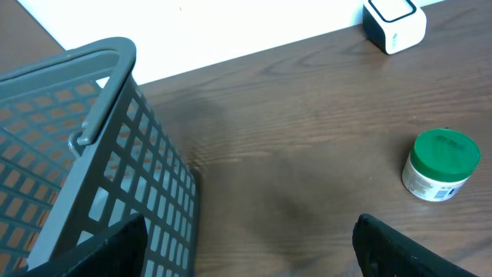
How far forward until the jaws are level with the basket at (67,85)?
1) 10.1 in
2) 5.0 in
1
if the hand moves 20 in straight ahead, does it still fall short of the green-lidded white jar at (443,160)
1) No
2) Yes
1
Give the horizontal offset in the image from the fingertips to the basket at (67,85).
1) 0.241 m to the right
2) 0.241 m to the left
2
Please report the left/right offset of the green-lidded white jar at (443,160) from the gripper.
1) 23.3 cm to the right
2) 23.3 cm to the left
1
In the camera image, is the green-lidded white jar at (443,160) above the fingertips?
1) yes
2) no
1
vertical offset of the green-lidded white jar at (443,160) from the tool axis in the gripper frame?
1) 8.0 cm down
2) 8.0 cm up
1
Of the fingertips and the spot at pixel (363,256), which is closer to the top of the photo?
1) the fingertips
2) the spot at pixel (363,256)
1
